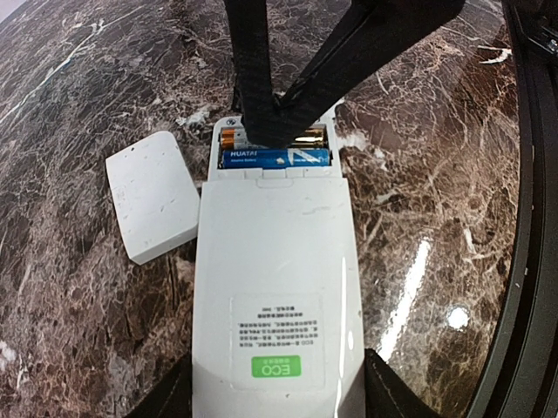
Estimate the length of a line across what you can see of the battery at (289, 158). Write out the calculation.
Physical size ≈ 4.2 cm
Edges: (222, 160), (328, 157)
Size in pixels = √((328 - 222)² + (160 - 157)²) = 106 px
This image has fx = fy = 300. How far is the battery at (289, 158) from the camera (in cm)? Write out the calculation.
Depth = focal length · physical size / size in pixels = 300 · 4.2 / 106 = 11.9 cm
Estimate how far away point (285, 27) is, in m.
0.175
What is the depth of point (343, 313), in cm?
8.8
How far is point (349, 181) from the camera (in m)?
0.125
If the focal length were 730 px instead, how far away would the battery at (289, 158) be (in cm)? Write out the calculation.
Depth = focal length · physical size / size in pixels = 730 · 4.2 / 106 = 28.9 cm
